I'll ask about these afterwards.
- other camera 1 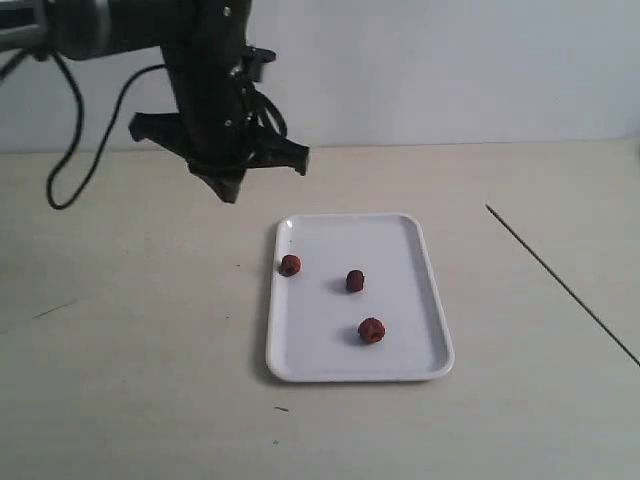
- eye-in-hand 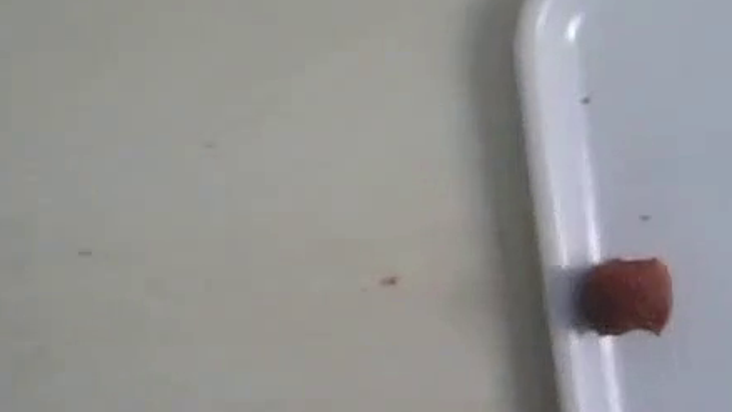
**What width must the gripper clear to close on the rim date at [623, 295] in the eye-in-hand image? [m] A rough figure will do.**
Just about 0.03m.

